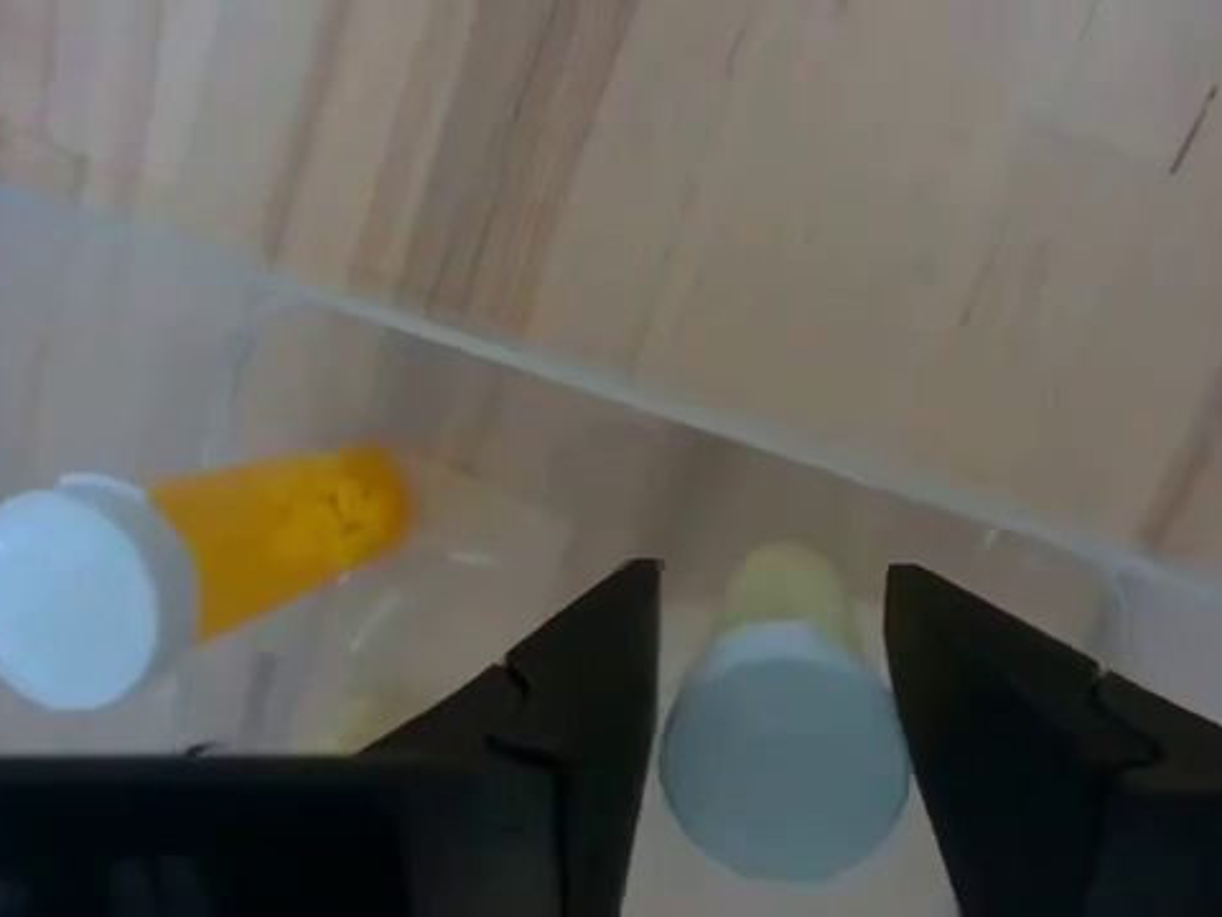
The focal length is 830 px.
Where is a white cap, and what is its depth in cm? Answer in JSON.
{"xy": [75, 564], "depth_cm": 9.1}
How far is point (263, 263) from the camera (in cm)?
15.0
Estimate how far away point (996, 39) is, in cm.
13.3
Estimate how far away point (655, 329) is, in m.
0.146
